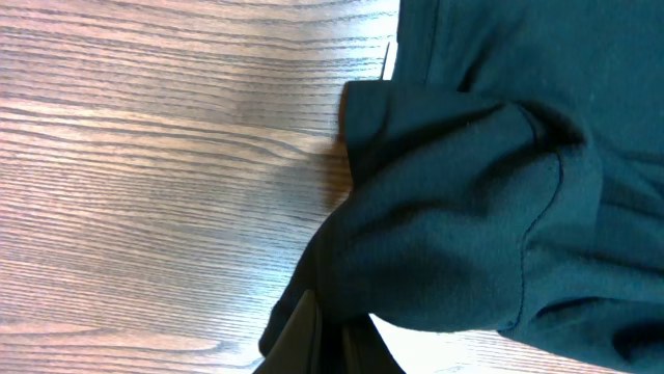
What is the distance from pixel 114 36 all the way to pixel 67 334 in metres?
0.217

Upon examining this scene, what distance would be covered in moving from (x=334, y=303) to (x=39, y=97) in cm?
23.1

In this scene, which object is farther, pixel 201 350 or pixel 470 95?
pixel 201 350

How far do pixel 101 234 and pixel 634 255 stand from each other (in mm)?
354

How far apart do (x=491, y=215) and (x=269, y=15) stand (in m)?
0.169

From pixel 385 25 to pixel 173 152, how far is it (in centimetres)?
14.9

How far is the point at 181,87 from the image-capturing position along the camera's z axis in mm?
201

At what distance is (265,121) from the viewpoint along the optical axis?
8.10 inches

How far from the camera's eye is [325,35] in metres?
0.192

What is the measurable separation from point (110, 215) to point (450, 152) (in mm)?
221

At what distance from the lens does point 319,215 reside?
223mm

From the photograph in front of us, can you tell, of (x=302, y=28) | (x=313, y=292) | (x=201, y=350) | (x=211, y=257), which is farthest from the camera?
(x=201, y=350)

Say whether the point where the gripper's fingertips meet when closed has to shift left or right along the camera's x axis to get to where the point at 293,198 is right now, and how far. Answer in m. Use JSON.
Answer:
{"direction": "left", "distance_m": 0.025}

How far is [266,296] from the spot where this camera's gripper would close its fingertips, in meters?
0.158

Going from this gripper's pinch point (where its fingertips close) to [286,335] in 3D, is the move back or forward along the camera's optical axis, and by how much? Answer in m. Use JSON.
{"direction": "back", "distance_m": 0.028}

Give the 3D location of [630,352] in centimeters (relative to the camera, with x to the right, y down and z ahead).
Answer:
(20.5, 11.4, 23.1)

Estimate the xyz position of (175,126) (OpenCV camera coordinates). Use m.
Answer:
(-0.097, -0.038, 0.207)

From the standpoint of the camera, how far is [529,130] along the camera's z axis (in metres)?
0.195

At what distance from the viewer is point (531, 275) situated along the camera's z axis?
0.680 feet

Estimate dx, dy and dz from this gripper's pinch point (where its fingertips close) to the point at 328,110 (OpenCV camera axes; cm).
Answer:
(-0.2, -8.0, 10.8)

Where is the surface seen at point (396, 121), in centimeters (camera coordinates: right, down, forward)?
(3.7, -3.9, 19.7)

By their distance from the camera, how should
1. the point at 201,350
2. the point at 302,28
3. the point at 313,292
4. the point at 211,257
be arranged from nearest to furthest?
the point at 313,292, the point at 302,28, the point at 211,257, the point at 201,350

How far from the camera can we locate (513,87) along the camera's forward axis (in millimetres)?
193

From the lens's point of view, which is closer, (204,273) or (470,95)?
(470,95)

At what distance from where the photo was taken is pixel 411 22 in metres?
0.188

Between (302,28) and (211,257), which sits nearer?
(302,28)

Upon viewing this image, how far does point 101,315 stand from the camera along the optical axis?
24.5 centimetres
